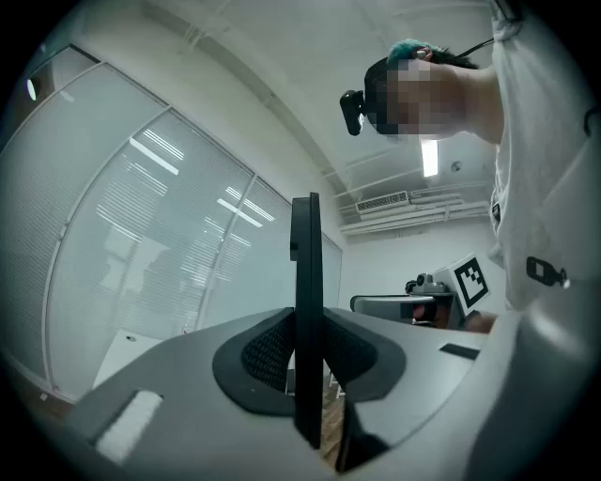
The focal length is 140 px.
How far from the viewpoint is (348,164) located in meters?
2.15

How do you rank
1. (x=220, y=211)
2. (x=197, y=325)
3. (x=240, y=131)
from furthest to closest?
1. (x=240, y=131)
2. (x=220, y=211)
3. (x=197, y=325)

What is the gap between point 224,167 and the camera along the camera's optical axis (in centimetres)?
114.7

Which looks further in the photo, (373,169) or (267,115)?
(373,169)

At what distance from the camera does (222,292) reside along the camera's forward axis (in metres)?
1.00

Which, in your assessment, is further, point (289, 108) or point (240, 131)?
point (289, 108)

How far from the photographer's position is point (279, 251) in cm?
153.3

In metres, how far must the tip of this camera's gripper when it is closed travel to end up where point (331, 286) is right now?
2.32

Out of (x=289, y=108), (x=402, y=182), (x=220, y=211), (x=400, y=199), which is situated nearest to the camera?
(x=220, y=211)

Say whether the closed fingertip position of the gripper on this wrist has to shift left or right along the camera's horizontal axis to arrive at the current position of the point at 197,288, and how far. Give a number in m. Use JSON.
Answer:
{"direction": "left", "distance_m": 0.767}

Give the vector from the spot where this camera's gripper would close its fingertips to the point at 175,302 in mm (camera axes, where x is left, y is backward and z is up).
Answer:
(868, -612, -377)

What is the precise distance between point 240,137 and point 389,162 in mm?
2195

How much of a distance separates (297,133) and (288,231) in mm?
1650

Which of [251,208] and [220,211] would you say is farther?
[251,208]

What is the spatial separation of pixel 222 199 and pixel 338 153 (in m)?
1.87

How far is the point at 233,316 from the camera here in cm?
102.6

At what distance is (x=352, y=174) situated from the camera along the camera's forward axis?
2.30 m

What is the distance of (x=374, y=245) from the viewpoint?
264.3 cm

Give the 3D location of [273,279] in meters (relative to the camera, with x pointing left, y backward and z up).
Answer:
(0.291, -1.412, -0.411)

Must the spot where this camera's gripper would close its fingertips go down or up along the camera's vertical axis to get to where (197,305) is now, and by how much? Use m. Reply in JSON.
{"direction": "down", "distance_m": 0.428}

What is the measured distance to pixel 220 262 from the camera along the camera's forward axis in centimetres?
101.3

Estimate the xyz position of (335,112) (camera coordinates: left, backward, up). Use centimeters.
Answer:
(-44.3, -146.9, 168.2)

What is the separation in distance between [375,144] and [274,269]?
2.23 meters

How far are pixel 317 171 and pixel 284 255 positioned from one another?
5.750 feet

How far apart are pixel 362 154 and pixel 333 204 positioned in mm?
1094

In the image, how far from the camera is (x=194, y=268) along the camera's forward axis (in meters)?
0.88

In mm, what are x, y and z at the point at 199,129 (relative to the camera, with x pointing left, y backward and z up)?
(929, -920, 1003)
